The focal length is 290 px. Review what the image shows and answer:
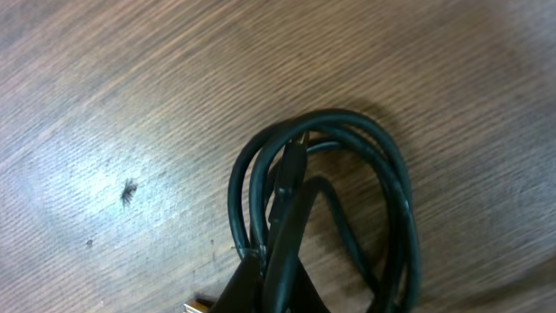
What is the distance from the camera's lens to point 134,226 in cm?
14.5

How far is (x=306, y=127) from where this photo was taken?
117 millimetres

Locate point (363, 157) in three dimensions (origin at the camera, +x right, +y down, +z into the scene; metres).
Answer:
(0.037, 0.000, 0.127)

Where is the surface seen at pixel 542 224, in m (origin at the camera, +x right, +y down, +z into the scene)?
(0.122, 0.031, 0.136)

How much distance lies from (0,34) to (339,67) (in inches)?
6.51

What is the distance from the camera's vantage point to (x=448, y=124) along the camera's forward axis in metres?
0.13

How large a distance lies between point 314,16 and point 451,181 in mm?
99

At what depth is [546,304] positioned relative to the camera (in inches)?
5.45

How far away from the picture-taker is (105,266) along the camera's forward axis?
0.15m

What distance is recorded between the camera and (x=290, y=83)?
0.14m

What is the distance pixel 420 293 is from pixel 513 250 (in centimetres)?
4.7

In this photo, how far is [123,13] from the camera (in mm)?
137

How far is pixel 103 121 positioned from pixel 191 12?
68 millimetres

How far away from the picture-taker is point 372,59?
133 mm

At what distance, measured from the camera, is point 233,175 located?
0.423 ft

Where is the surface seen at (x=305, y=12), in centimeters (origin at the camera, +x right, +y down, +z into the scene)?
(1.3, -6.6, 13.3)

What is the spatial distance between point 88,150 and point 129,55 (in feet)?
0.17

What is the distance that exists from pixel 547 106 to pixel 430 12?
0.07 m
